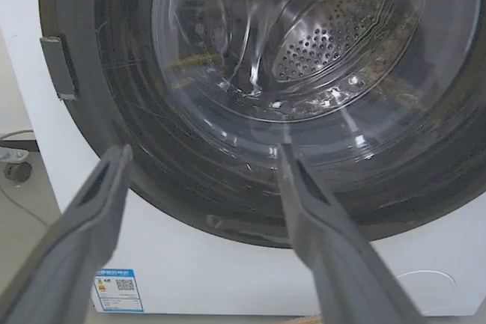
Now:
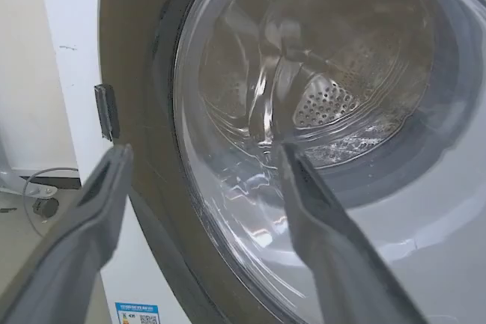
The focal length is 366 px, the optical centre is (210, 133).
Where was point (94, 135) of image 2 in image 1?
[47, 94]
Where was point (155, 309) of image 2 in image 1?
[131, 273]
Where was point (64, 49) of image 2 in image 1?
out of view
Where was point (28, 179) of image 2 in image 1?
out of view
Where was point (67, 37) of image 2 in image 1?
out of view
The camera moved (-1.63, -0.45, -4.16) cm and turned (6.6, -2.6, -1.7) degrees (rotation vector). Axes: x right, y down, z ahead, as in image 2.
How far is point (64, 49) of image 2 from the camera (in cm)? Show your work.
In image 1: out of view, so can't triangulate
Depth by eye ≈ 40.4 cm
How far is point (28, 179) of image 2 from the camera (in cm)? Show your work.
In image 1: out of view, so can't triangulate
Depth by eye ≈ 109.1 cm
